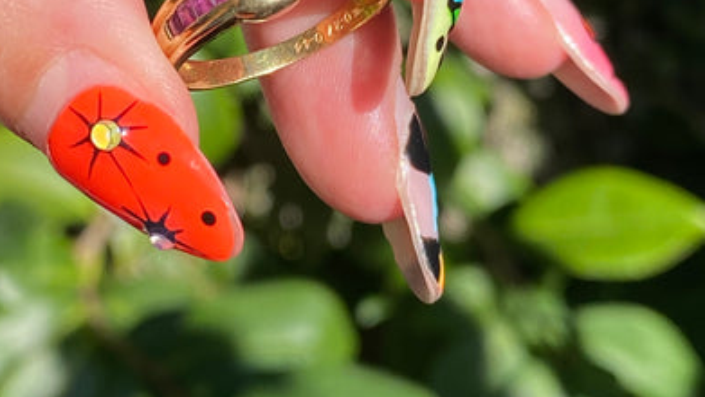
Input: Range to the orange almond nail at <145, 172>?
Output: 0.164 m.
